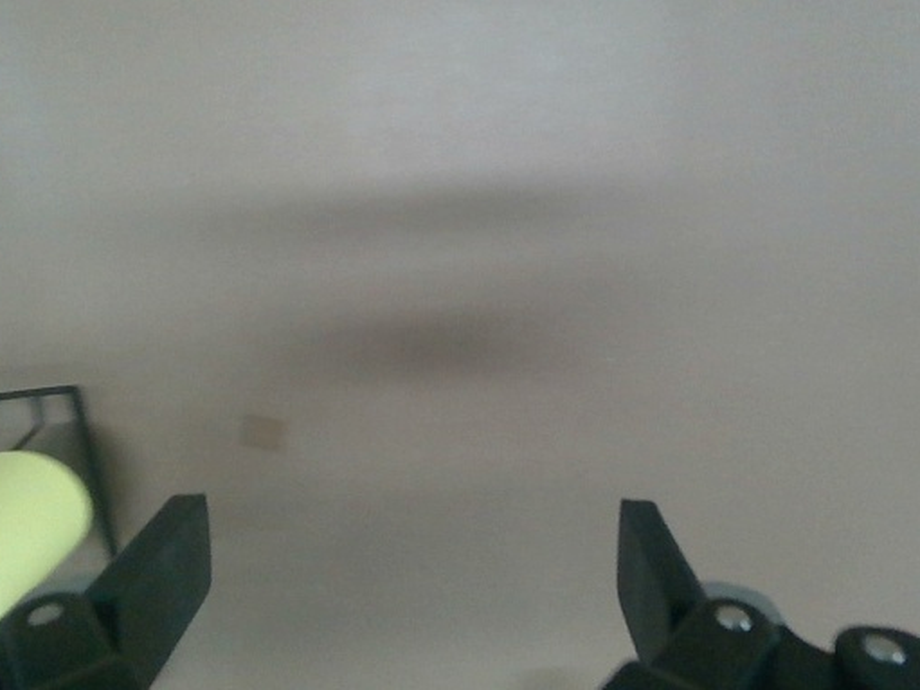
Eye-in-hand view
Question: The yellow cup at [13, 517] sideways from the fingers: how far? Roughly is fine. Write numbers in words.
Answer: twenty-three centimetres to the left

Question: How much farther forward along the approach axis is the yellow cup at [13, 517] than the fingertips? Roughly is fine. Write numbers in words.
Answer: nineteen centimetres

